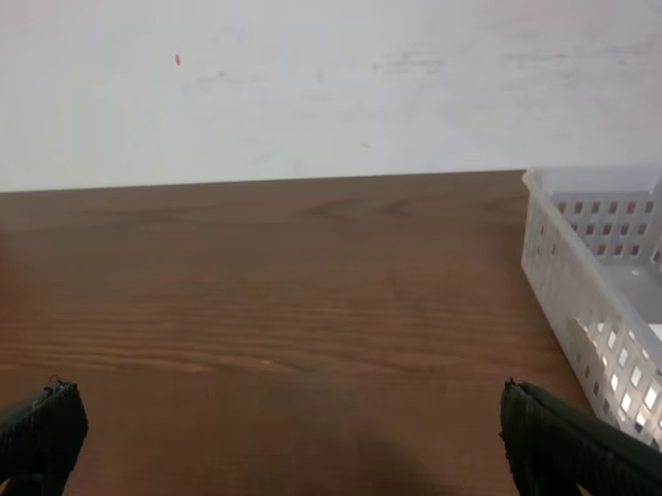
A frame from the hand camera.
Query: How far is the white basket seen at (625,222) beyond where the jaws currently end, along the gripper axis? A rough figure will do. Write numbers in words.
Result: twenty-seven centimetres
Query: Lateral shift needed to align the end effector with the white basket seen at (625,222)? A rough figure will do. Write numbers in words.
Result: twenty-eight centimetres right
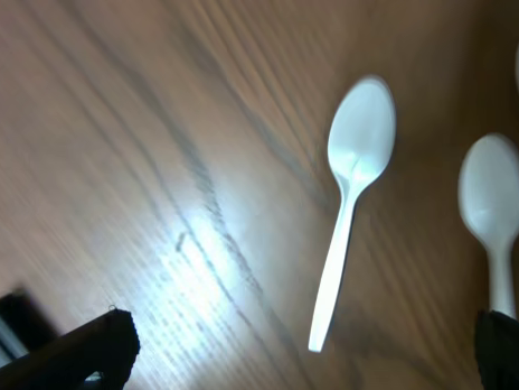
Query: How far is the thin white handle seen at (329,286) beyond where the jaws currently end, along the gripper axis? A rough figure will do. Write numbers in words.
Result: eleven centimetres
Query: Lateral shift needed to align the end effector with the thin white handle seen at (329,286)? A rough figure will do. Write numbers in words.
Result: two centimetres right
